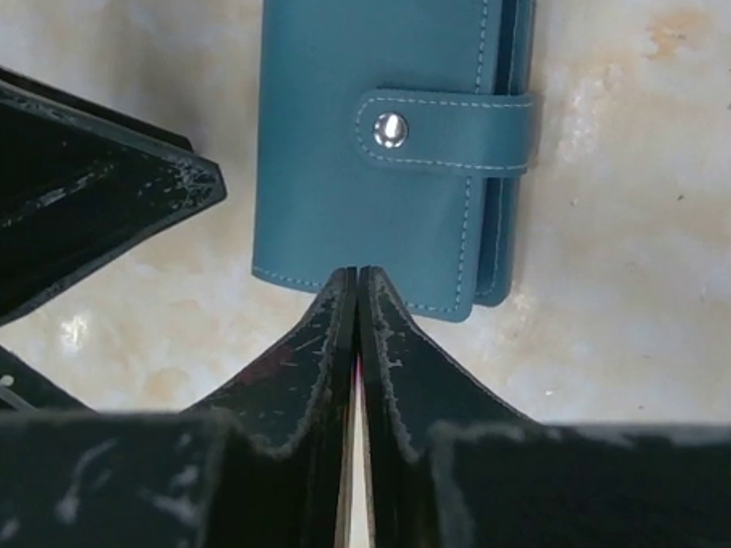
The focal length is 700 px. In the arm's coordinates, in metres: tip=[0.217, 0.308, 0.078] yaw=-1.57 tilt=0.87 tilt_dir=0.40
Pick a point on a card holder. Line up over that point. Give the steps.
Card holder: pixel (398, 108)
Spot straight below the gripper: (433, 245)
Gap right in the picture ≈ -0.008 m
Gap up in the picture ≈ 0.037 m
Picture right, in the arm's axes = (cos(yaw), sin(yaw)) = (cos(-1.57), sin(-1.57)) = (0.001, -1.000)
Picture up, in the arm's axes = (-sin(yaw), cos(yaw)) = (1.000, 0.001)
Move = gap right × picture right + gap up × picture up = -0.008 × (0.001, -1.000) + 0.037 × (1.000, 0.001) = (0.037, 0.008) m
New position = tip + move = (0.217, 0.308) + (0.037, 0.008) = (0.254, 0.316) m
Distance to move = √(0.037² + 0.008²) = 0.038 m
Lined up before the move (within 0.02 m)? 0.038 ≥ 0.02, so no
